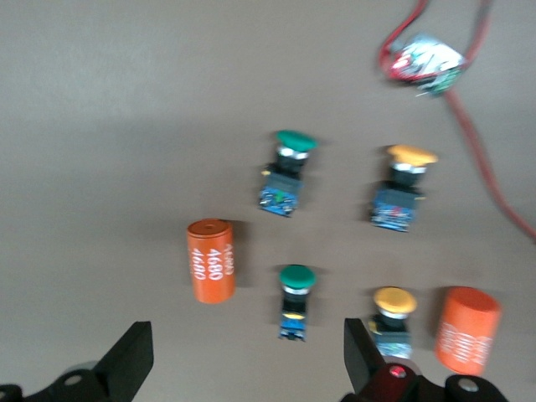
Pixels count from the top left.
After img = np.flipud(img), which side of the yellow button at (x=395, y=301) is the orange cylinder at (x=209, y=234) on, left or right?
A. right
B. left
=> B
If this photo were placed immediately to the right of another photo, would the yellow-capped button at (x=404, y=154) be closer to the join than to this photo's outer edge?
A. no
B. yes
=> A
To tow the orange cylinder at (x=209, y=234) farther from the yellow-capped button at (x=404, y=154), which way should the robot drag it, left or right?
A. left
B. right
=> A
Reading across the image the way English is read, which one comes later, the green-capped button at (x=296, y=276) or the yellow button at (x=395, y=301)?
A. the yellow button
B. the green-capped button
=> A
If each object's y is its pixel distance from the top edge of the image, which is nearer zero, the orange cylinder at (x=209, y=234) or the yellow button at (x=395, y=301)?
A. the yellow button
B. the orange cylinder
=> B
